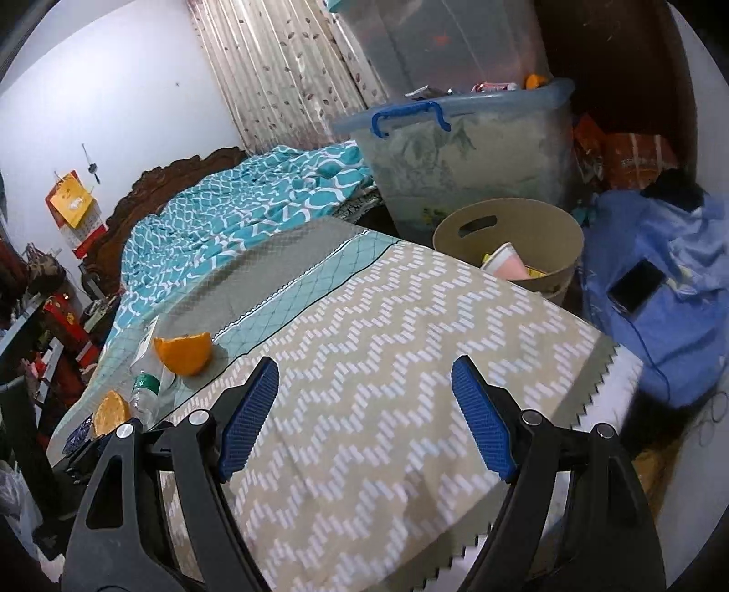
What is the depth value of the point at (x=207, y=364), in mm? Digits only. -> 322
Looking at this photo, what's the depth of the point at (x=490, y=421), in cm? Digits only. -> 7.4
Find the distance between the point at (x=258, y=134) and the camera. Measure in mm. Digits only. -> 1920
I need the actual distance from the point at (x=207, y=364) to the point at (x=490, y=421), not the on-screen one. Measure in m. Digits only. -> 0.354
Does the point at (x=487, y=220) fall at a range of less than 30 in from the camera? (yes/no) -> yes
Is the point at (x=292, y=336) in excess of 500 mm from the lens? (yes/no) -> no
